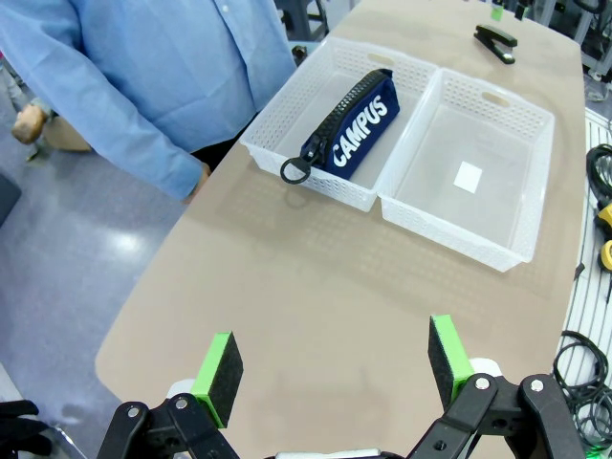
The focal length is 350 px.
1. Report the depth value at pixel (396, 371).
The camera is 40.2 centimetres from pixel (396, 371).
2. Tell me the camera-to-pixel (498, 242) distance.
Estimated at 45.2 centimetres.
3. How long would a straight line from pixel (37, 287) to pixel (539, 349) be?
About 226.5 centimetres, straight-line.
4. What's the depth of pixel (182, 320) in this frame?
Approximately 46.1 centimetres.
